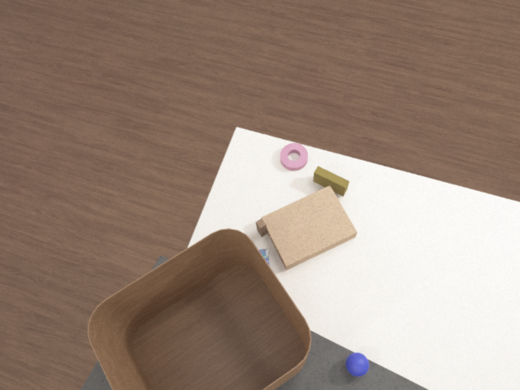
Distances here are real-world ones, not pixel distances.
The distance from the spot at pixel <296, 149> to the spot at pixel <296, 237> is 9 inches.
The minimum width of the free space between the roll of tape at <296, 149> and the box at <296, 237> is 3 inches.
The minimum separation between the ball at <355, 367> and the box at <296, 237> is 9 inches.
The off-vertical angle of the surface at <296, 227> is 90 degrees.
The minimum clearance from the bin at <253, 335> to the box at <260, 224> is 3 inches.
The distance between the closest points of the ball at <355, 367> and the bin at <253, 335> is 3 inches.
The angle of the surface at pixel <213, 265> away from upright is 0 degrees.
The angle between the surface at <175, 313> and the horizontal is 0 degrees.
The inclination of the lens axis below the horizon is 67 degrees.
